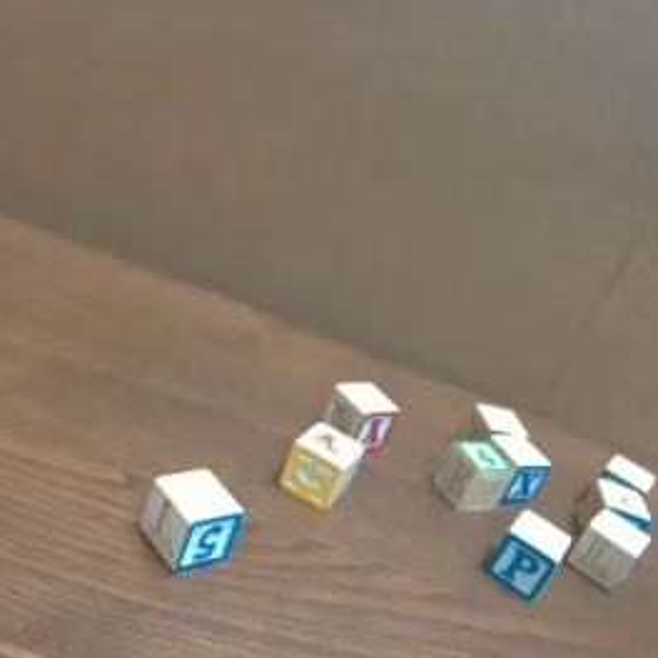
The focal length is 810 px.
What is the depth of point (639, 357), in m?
0.61
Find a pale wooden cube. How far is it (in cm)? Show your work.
Position in the image: (193, 517)
Edge pixels: (159, 480), (223, 559)
Size in pixels = √((223 − 159)² + (559 − 480)²) = 102 px
Physical size ≈ 4.6 cm
Depth = focal length × physical size ÷ size in pixels = 810 × 4.6 ÷ 102 = 36.5 cm
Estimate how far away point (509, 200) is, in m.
0.57
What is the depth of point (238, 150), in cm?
58.3
